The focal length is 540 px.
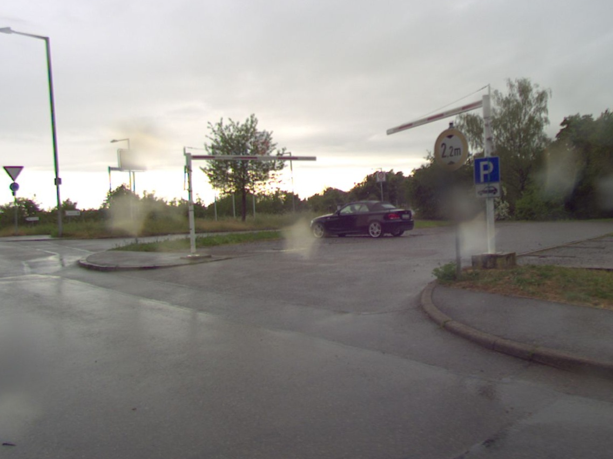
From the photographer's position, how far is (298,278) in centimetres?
921

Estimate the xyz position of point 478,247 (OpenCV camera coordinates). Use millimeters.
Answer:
(4182, 431, 12756)

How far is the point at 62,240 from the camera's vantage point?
22677 mm

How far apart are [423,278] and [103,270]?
7.31m

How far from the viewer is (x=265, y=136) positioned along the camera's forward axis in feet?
123

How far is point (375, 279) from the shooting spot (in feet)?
27.5

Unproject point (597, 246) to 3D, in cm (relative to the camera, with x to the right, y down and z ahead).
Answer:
(665, 38, 1181)

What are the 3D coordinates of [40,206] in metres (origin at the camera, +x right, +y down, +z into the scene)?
(-30.73, -2.66, 65.62)

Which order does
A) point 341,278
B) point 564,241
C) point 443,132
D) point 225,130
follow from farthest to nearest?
point 225,130, point 564,241, point 341,278, point 443,132

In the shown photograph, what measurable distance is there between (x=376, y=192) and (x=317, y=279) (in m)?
66.6

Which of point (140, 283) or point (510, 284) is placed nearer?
point (510, 284)

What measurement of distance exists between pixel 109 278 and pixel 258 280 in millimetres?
3518

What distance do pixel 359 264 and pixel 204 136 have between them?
27813mm

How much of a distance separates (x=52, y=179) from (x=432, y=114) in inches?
768

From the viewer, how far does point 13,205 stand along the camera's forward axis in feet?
223

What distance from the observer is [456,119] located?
173 feet

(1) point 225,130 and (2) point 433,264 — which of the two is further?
(1) point 225,130

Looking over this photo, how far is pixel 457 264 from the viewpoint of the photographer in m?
9.27

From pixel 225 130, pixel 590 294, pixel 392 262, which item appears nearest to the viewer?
pixel 590 294

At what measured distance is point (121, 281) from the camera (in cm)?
1085

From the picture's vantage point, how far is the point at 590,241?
13938 millimetres

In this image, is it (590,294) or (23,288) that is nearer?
(590,294)

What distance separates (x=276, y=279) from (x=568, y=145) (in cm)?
3454
